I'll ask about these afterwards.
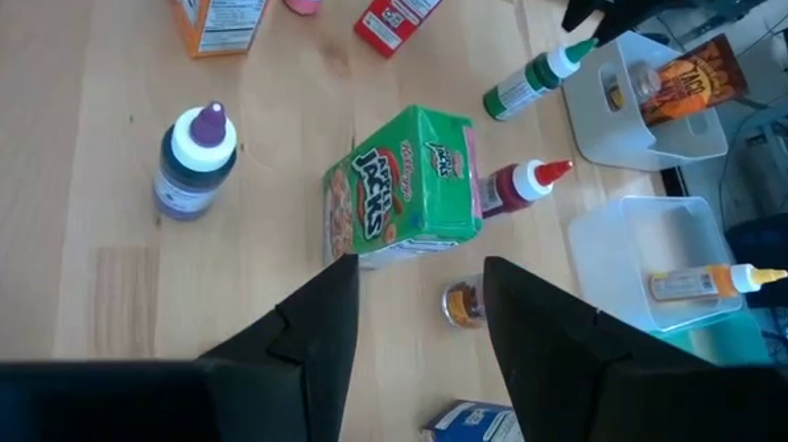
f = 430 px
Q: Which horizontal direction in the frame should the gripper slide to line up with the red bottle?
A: Right.
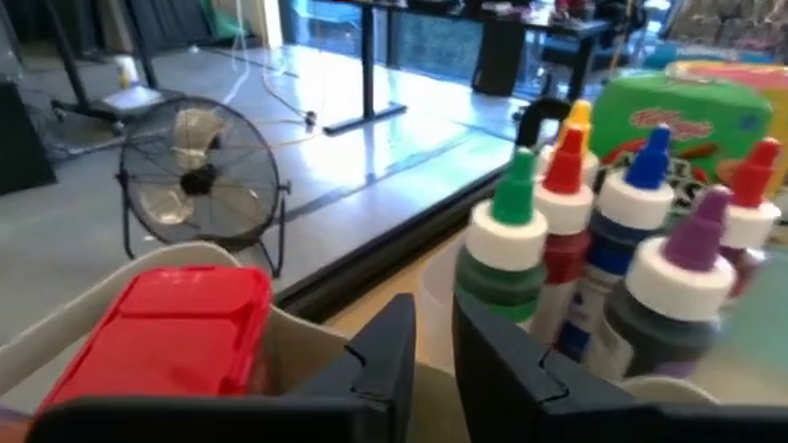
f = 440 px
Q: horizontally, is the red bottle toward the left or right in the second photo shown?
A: Right.
